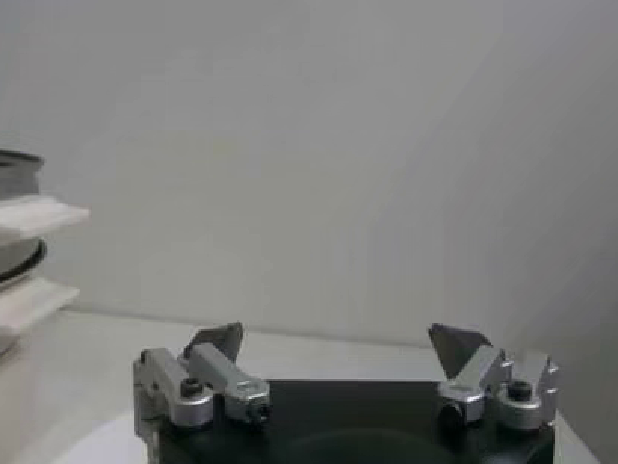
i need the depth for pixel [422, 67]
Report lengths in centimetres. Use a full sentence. From the viewpoint of this photo, pixel [422, 67] is 58.0 centimetres away.
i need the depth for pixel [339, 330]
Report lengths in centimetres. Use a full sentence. From the viewpoint of this photo, pixel [339, 330] is 65.4 centimetres away.
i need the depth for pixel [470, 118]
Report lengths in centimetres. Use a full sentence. From the viewpoint of this photo, pixel [470, 118] is 58.8 centimetres away.
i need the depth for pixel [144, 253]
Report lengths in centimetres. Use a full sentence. From the viewpoint of this photo, pixel [144, 253] is 65.1 centimetres away.
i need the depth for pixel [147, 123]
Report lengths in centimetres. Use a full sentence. From the viewpoint of this photo, pixel [147, 123] is 61.6 centimetres away.
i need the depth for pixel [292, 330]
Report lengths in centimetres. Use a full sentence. From the viewpoint of this photo, pixel [292, 330] is 65.8 centimetres away.
